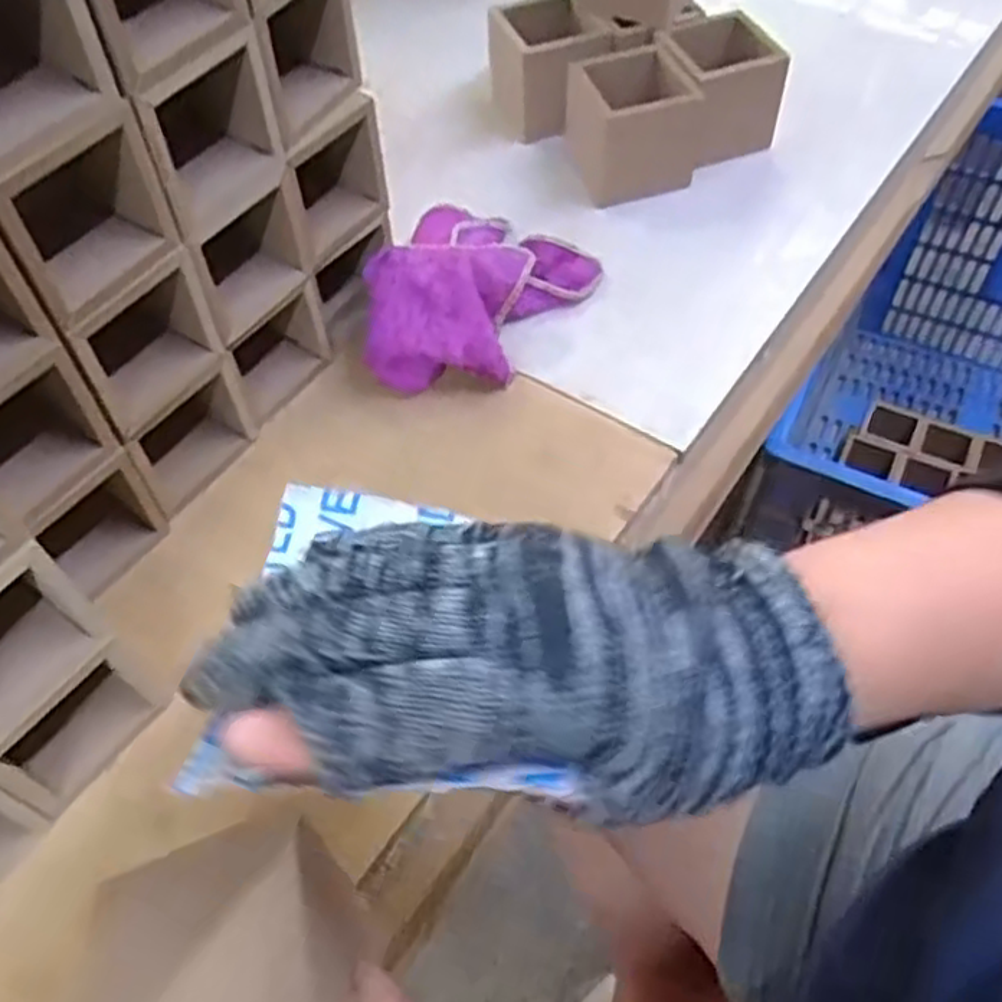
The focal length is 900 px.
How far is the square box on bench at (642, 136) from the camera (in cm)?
54.8
